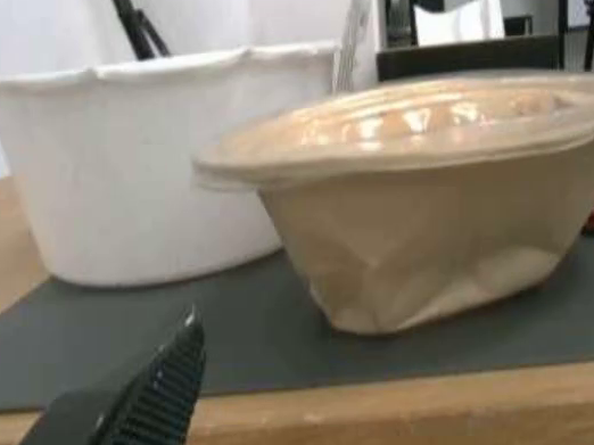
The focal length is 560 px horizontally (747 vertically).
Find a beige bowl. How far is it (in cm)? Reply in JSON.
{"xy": [411, 224], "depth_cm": 20.0}
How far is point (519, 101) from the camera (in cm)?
30.4
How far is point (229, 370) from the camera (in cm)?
22.3
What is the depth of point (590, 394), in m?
0.19
